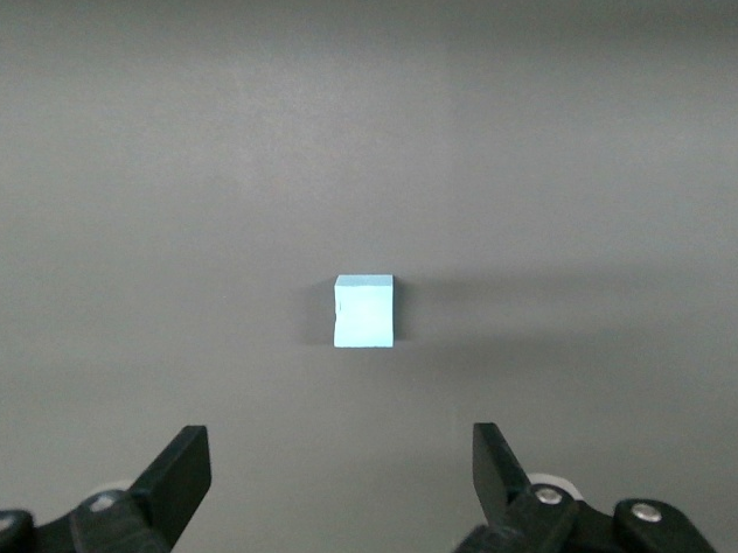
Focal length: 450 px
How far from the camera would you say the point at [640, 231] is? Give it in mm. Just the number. 471
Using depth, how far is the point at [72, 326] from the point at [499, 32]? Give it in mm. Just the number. 550
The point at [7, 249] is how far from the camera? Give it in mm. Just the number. 492
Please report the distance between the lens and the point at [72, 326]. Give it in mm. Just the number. 508
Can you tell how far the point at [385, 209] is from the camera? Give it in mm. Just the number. 474
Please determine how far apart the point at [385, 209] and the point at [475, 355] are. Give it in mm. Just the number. 189
